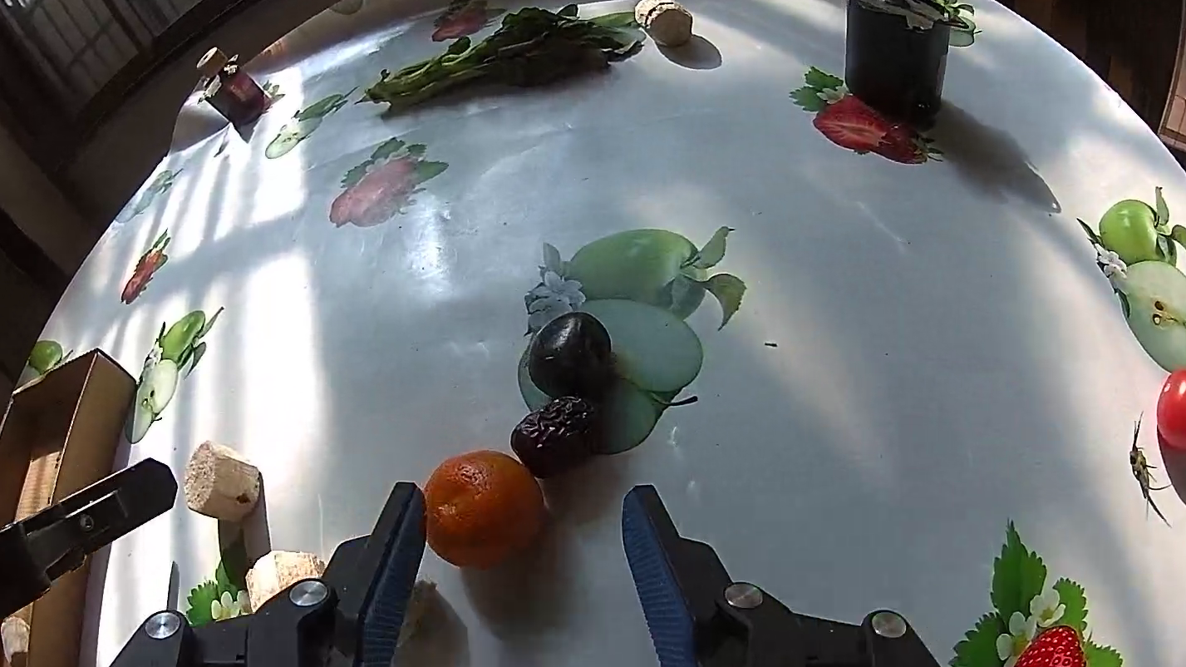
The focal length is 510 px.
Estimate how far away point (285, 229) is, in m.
0.282
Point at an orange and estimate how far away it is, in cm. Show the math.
Location: (484, 503)
Edge pixels: (482, 450), (488, 566)
Apparent size = √((488 − 482)² + (566 − 450)²) = 116 px
Physical size ≈ 3.0 cm
Depth = focal length × physical size / apparent size = 510 × 3.0 / 116 = 13.2 cm
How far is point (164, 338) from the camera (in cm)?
27.3
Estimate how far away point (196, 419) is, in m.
0.216
